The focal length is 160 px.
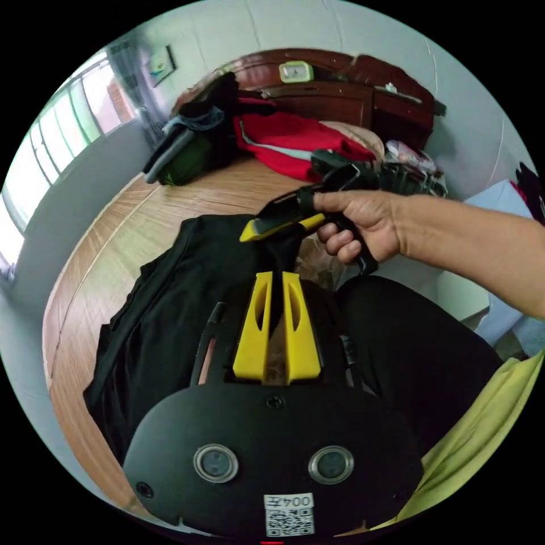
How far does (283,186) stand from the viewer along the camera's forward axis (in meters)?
0.458

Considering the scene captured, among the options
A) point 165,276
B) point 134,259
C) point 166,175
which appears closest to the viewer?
point 165,276

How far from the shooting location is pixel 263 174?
0.519m

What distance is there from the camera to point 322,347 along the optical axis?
72 millimetres

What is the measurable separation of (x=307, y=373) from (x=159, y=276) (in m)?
0.384

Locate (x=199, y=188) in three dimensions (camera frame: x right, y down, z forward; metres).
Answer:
(-0.300, -0.355, 0.541)

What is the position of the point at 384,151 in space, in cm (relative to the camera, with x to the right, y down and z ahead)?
(55.4, -64.1, 54.1)

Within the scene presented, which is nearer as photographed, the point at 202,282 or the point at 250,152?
the point at 202,282

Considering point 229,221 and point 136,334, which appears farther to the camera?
point 229,221

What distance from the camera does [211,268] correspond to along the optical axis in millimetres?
318

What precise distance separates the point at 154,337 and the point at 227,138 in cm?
87.4

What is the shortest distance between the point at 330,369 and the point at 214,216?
41.6cm

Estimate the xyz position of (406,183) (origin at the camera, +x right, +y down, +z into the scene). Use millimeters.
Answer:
(654, -471, 554)

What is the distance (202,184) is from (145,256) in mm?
369

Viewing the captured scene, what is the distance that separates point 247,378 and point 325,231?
0.176m

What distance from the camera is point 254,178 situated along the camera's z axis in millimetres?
511

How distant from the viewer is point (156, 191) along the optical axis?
2.089 ft

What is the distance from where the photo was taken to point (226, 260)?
1.069 feet

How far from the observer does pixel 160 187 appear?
648 mm

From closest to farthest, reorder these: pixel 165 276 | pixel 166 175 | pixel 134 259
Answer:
pixel 165 276 → pixel 134 259 → pixel 166 175

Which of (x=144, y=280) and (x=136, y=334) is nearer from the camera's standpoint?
(x=136, y=334)

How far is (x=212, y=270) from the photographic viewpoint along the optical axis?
315 mm

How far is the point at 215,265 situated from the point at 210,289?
0.059 meters
